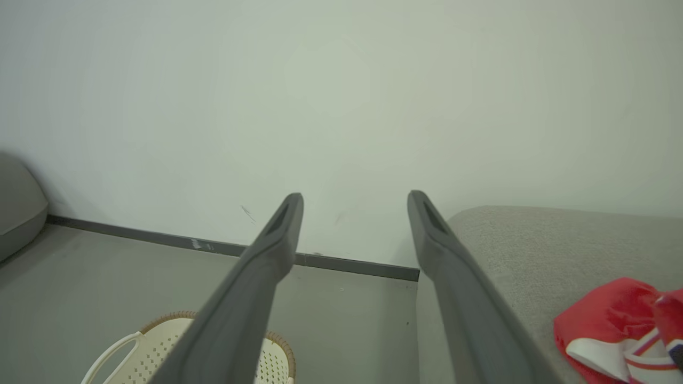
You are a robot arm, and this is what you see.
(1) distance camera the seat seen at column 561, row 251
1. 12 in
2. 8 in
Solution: 1
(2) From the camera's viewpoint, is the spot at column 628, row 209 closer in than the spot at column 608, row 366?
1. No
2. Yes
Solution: 1
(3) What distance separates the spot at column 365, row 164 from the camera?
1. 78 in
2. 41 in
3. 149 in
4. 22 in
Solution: 4
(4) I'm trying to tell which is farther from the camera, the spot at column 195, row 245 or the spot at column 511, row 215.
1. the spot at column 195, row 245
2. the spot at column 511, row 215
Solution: 1
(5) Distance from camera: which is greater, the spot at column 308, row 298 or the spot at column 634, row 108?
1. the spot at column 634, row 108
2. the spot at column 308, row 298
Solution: 2
